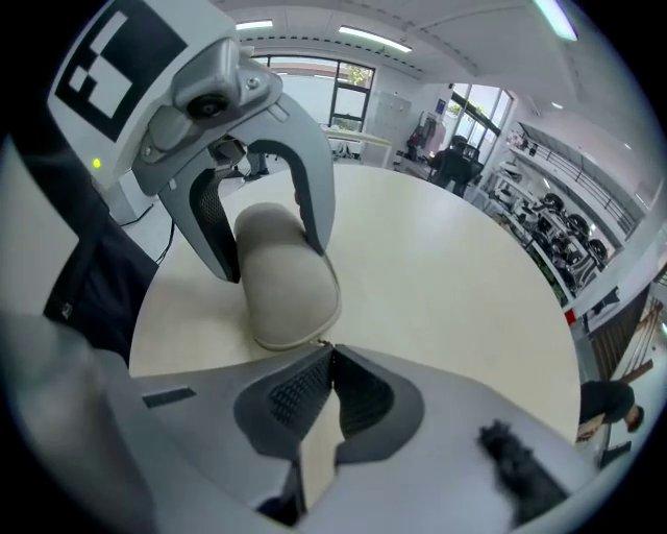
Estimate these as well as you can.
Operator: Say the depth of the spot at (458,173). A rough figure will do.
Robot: 151 centimetres
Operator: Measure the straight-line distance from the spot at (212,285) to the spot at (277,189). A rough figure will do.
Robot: 24 centimetres
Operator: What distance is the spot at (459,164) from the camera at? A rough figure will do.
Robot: 141 centimetres
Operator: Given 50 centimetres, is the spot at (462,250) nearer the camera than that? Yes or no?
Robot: yes
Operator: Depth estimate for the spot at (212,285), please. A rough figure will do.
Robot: 14 centimetres
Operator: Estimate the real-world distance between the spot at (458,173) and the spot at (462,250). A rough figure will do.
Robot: 214 centimetres
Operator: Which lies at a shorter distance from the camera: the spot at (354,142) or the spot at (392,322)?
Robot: the spot at (392,322)
